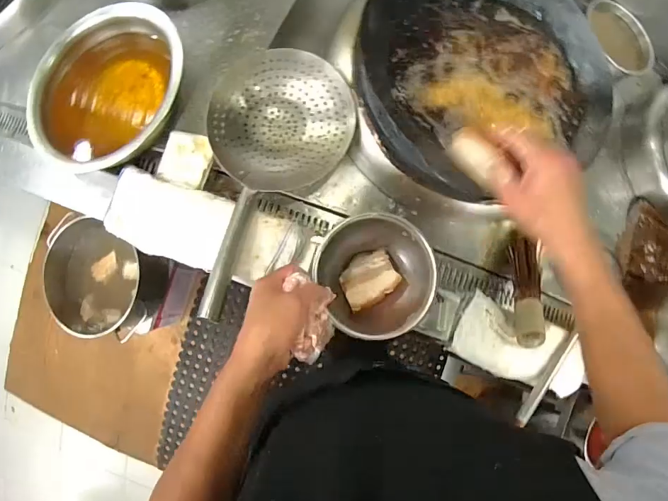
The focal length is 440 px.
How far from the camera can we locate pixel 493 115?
625 millimetres

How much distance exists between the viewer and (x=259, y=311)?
46.7 cm

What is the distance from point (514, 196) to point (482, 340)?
0.358m

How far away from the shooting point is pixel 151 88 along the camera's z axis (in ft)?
2.418

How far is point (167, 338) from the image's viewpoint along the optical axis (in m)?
1.465

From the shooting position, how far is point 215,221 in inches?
26.43

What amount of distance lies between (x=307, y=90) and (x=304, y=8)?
0.855 feet

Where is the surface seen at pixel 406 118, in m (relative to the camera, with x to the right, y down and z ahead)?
(0.101, -0.192, 0.610)

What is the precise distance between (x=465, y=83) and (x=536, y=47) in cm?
18.1

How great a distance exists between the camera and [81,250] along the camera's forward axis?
0.939 m

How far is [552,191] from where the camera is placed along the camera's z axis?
0.389 metres

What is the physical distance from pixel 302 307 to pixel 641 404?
38.6 centimetres

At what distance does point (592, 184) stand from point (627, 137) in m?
0.160

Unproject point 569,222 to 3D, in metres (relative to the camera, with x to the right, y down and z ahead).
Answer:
(0.231, -0.031, 0.387)

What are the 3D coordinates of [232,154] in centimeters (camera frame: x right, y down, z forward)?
(-17.1, -15.8, 69.9)

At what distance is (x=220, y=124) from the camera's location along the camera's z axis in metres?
0.688

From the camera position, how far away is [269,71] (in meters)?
0.704

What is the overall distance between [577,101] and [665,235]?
0.490m
